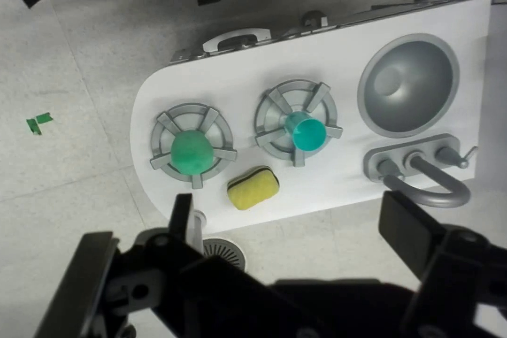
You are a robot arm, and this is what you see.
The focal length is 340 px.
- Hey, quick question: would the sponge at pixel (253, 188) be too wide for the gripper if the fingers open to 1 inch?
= Yes.
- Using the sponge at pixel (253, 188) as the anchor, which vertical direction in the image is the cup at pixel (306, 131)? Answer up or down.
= up
